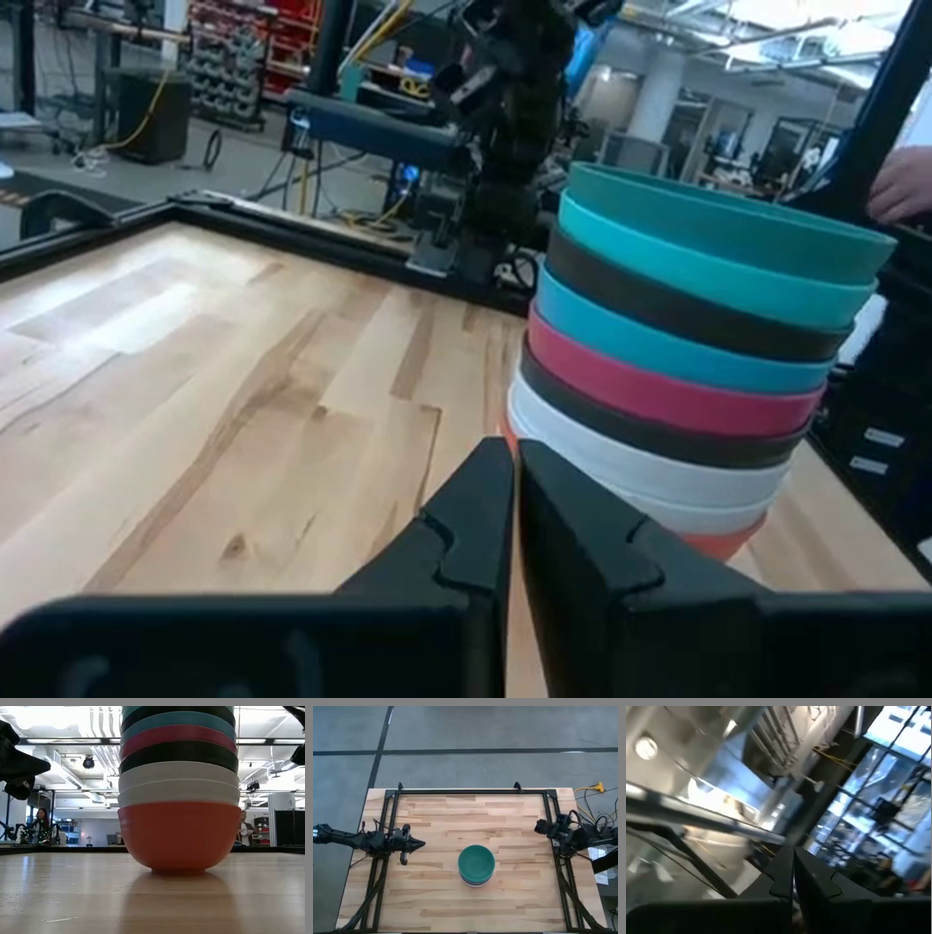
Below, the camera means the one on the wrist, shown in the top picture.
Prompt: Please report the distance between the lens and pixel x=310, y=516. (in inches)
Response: 12.2 inches

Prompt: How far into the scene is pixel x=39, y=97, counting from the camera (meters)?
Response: 3.749 meters

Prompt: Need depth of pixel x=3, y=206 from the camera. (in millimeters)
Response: 2730 millimeters

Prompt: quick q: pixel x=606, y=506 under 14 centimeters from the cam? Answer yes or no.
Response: Yes

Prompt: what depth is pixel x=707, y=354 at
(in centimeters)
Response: 22.7 centimeters

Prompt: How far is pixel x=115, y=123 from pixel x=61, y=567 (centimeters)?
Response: 437.4 centimeters

